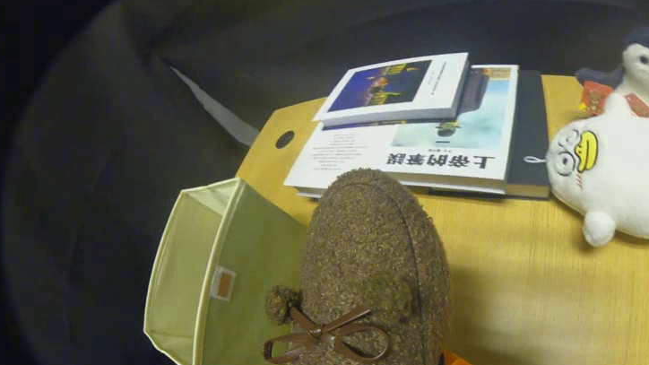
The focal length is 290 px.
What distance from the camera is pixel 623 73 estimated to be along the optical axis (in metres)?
0.18

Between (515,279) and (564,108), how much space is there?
0.32m

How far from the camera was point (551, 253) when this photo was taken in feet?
0.79

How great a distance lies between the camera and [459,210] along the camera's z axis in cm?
34.1

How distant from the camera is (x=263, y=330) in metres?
0.35

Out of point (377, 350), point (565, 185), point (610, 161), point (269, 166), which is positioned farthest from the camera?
point (269, 166)

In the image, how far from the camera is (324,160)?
1.457 ft

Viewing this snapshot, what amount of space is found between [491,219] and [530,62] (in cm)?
39.2

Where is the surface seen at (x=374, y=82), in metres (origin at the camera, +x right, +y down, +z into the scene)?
(0.068, -0.193, 0.464)

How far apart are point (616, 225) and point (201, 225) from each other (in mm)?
595

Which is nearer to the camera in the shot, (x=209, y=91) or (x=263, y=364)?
(x=263, y=364)

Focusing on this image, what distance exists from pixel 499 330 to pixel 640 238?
214mm

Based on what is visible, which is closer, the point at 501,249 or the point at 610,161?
the point at 610,161

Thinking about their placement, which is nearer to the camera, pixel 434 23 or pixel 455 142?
pixel 455 142

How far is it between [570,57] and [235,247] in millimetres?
643

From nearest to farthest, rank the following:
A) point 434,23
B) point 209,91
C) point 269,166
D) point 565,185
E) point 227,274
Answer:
point 565,185, point 227,274, point 434,23, point 269,166, point 209,91

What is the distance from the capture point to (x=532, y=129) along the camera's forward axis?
308 millimetres

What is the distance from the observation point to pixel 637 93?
0.17m

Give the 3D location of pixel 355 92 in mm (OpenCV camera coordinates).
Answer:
(40, -170, 471)

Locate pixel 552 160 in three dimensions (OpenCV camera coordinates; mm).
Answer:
(239, -41, 250)

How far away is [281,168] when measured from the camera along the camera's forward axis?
0.65 metres

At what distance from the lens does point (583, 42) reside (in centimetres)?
32.0

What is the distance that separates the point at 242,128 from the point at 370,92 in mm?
842
